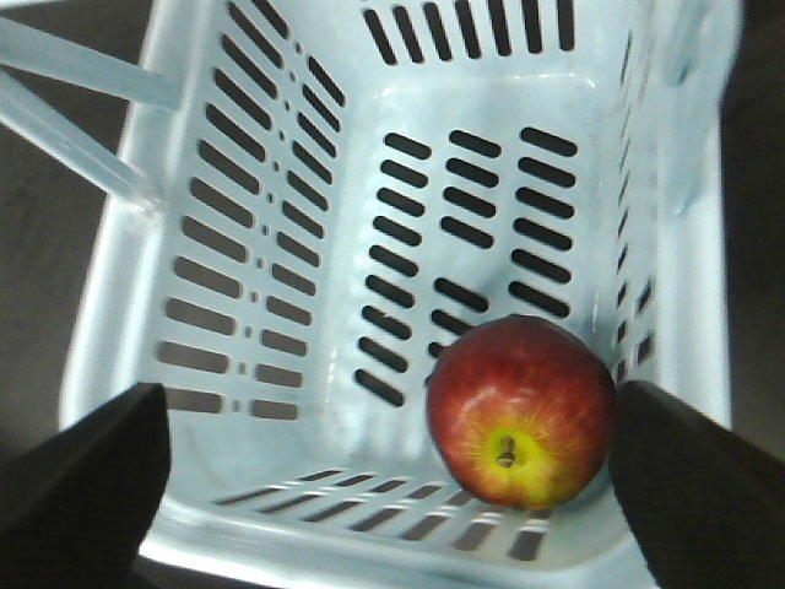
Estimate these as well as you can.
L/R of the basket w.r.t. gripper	left
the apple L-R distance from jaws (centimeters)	right: 5.3
